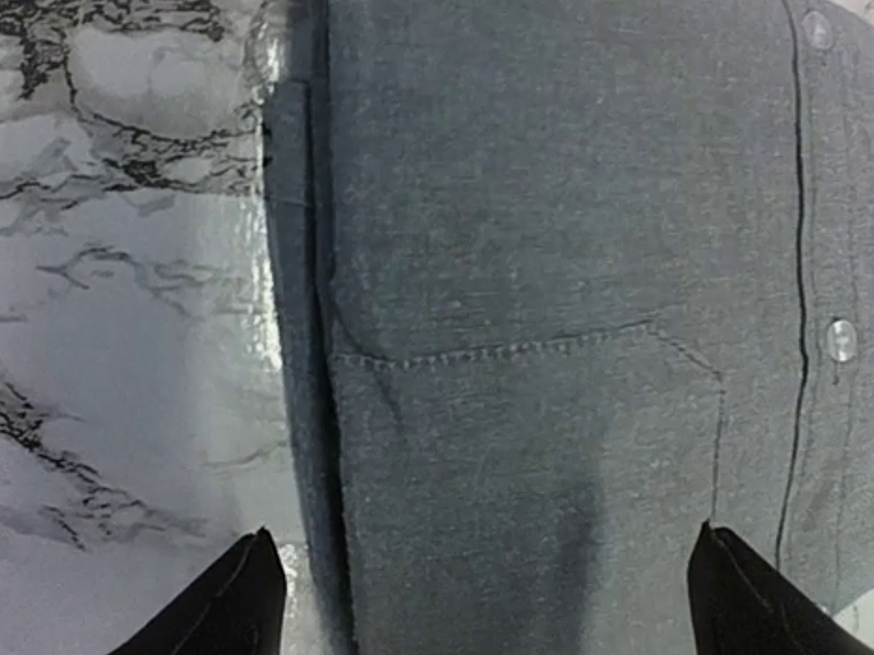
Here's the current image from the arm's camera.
How big a vertical shift, in the end effector's frame, aims the gripper at the grey shirt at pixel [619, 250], in inches? Leave out the unit. Positive means up.
+1.3
Is the grey shirt on the gripper's right or left side?
right
